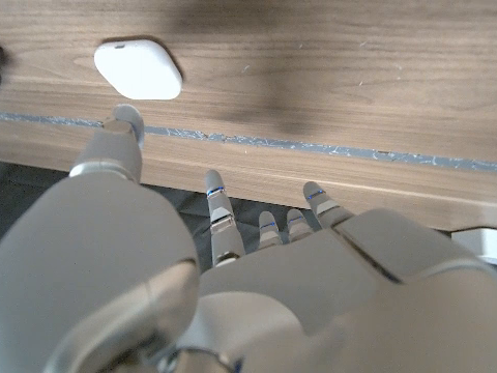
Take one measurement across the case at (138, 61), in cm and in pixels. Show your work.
Real size ≈ 4.9 cm
Edge pixels: (138, 38), (138, 99)
Size in pixels = 99 - 38 = 61 px
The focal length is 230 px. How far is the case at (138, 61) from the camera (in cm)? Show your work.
Depth = focal length · real size / size in pixels = 230 · 4.9 / 61 = 18.5 cm
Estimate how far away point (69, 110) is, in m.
0.28
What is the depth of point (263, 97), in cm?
19.4
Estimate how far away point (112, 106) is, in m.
0.25
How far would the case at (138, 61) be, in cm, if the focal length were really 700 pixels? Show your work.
Depth = focal length · real size / size in pixels = 700 · 4.9 / 61 = 56.2 cm
